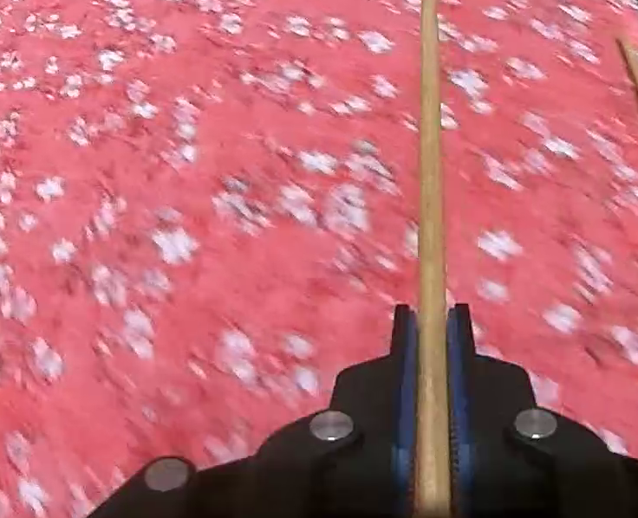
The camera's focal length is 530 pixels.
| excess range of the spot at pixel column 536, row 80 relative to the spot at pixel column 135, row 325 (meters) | 0.032 |
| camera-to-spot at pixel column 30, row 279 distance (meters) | 0.146 |
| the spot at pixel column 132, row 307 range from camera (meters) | 0.139 |
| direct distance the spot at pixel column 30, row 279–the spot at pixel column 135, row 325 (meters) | 0.042 |
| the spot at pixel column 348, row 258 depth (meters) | 0.141 |
